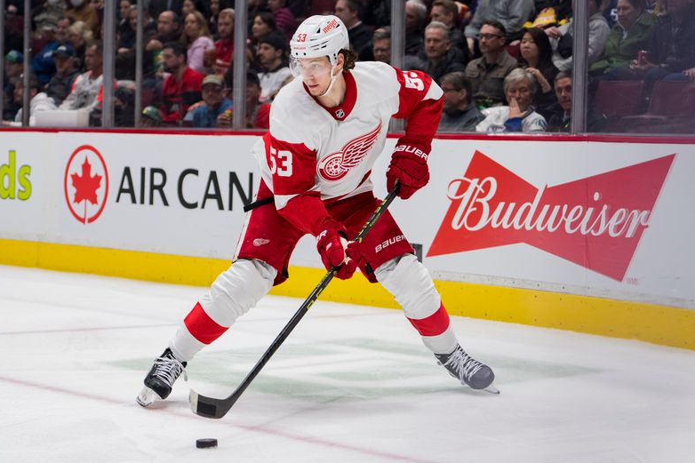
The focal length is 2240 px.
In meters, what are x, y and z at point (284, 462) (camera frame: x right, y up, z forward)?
(-0.15, -0.54, 5.28)

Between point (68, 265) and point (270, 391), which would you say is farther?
point (68, 265)

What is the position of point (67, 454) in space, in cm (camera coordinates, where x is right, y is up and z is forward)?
(-68, -54, 540)

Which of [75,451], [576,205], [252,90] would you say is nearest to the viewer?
[75,451]

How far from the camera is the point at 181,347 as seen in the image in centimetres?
662

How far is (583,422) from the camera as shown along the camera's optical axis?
634 centimetres

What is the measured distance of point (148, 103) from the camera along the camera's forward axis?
46.5 feet

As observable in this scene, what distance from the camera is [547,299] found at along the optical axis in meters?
10.0

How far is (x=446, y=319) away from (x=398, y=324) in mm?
3188

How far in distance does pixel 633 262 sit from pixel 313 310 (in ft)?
7.31

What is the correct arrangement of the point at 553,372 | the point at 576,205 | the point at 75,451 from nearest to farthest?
the point at 75,451, the point at 553,372, the point at 576,205

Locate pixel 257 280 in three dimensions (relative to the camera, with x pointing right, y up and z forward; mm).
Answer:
(-264, -143, 6562)

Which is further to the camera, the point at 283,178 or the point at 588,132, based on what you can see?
the point at 588,132

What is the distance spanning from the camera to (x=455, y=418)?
636cm

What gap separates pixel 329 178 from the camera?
6703 millimetres

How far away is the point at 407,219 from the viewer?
1116 centimetres

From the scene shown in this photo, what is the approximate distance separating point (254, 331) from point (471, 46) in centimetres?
224

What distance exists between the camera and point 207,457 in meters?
5.36

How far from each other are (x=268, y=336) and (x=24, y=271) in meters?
5.29

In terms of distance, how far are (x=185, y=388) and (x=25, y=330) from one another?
2.61 meters

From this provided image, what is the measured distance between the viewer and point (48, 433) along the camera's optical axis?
5812 millimetres

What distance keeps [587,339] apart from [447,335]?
243 cm

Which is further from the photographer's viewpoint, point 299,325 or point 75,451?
point 299,325
